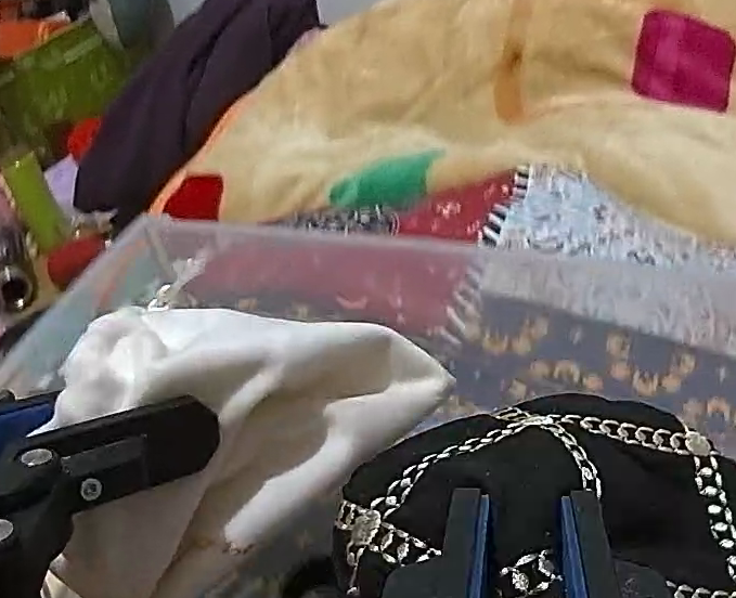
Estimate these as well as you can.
**Can you tell if the point at (300, 434) is more than 10 cm away from the camera?**
Yep.

**Along the viewing direction, how far away is the point at (580, 503)? I need it in centimeters. A rough figure will do. Leave out the unit.**
10

**What distance separates the point at (693, 159) from the camera? I need it in centimeters. A rough figure will do. Leave out the unit.**
42

**I wonder if the point at (241, 531) is further away from the camera than the point at (723, 144).**
Nope.

**Length of the straight line joining the point at (580, 503) and the point at (461, 287)? I need it in centimeters. A rough figure will do. Leave out the unit.**
12

**What's the depth of the point at (267, 330) in this frame? I need it in centimeters. A rough figure will do. Leave out the unit.**
17

**How long would a straight line from the point at (693, 159) to the point at (267, 330) be? I need it in centimeters. A rough figure will do. Leave out the unit.**
36

